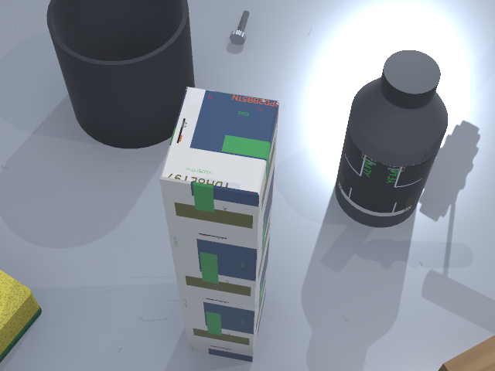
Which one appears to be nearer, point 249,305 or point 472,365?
point 249,305

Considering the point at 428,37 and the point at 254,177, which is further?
the point at 428,37

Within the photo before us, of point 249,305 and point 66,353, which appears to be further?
point 66,353

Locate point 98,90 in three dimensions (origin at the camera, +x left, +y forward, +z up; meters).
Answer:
(0.092, 0.470, 0.058)

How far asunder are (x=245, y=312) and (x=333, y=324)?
95 mm

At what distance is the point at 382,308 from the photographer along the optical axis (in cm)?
46.2

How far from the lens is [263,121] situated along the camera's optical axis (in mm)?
297

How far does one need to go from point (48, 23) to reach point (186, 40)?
8.4 centimetres

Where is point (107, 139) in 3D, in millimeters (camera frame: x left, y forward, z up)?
(94, 516, 31)

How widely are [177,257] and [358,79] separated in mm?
265

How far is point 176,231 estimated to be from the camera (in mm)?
318

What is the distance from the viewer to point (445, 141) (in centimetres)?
52.7

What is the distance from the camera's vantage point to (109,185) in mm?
506

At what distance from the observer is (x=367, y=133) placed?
0.42 m

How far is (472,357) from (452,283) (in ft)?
0.19

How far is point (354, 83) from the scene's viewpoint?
0.55 m

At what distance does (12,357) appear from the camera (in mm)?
444
